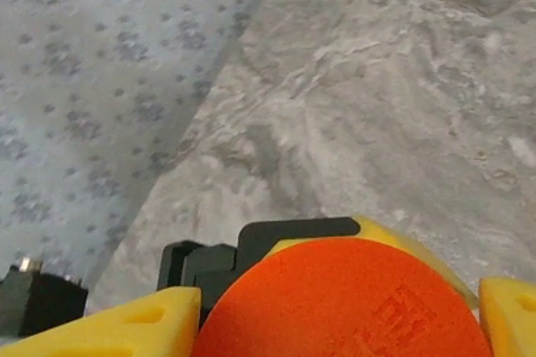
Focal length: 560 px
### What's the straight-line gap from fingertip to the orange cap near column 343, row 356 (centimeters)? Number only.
1.3

